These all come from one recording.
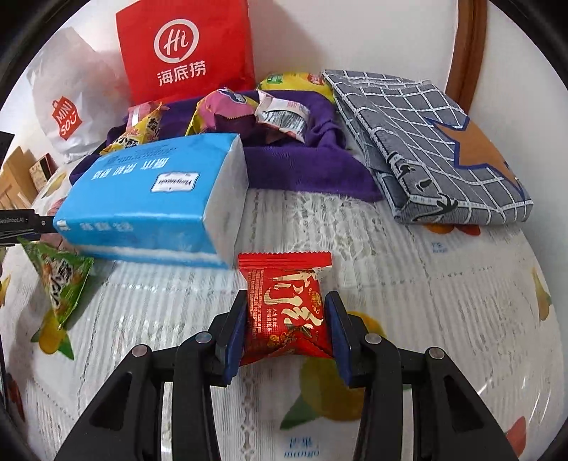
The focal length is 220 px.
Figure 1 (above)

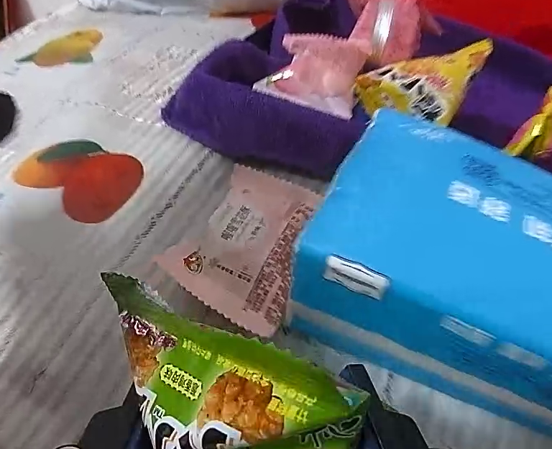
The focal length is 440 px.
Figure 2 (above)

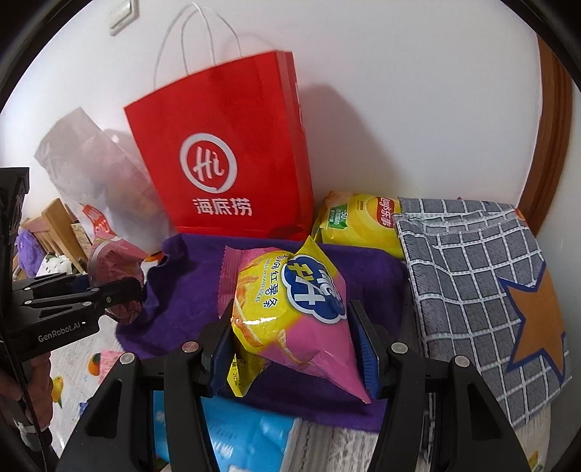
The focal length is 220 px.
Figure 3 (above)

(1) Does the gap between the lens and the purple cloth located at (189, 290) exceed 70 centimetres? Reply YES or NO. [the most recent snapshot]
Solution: NO
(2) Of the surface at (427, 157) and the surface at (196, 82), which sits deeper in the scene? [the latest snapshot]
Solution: surface at (427, 157)
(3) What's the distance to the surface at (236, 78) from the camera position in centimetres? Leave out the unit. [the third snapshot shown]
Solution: 16.6
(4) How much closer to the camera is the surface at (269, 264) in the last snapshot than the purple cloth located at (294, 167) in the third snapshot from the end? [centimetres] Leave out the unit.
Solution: 6.5
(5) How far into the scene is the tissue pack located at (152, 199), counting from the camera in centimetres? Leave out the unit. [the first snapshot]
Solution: 9.9
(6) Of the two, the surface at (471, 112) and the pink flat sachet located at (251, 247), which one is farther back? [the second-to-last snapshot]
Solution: surface at (471, 112)
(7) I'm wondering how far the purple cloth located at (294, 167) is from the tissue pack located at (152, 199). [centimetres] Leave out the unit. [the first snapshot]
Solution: 11.0
